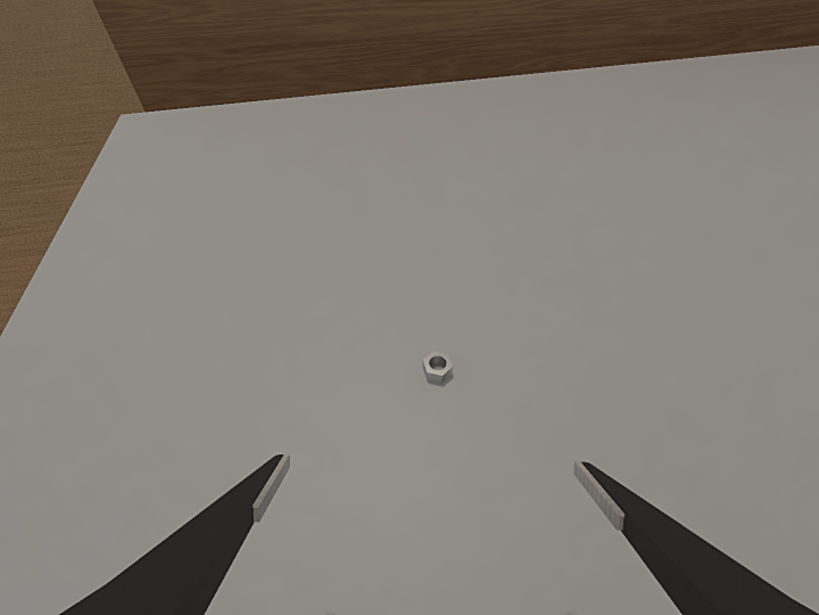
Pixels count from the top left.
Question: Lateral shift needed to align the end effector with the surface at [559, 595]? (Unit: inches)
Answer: 2.3 inches to the right

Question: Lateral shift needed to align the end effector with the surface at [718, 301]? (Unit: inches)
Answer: 8.0 inches to the right

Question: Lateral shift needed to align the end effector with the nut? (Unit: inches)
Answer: 0.5 inches to the right

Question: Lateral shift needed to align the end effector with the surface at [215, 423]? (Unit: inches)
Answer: 4.6 inches to the left

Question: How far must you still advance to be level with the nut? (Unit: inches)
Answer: About 5.0 inches

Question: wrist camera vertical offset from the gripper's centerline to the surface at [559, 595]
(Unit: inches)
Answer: 3.1 inches down

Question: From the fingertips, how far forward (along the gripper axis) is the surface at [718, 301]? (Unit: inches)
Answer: About 6.4 inches

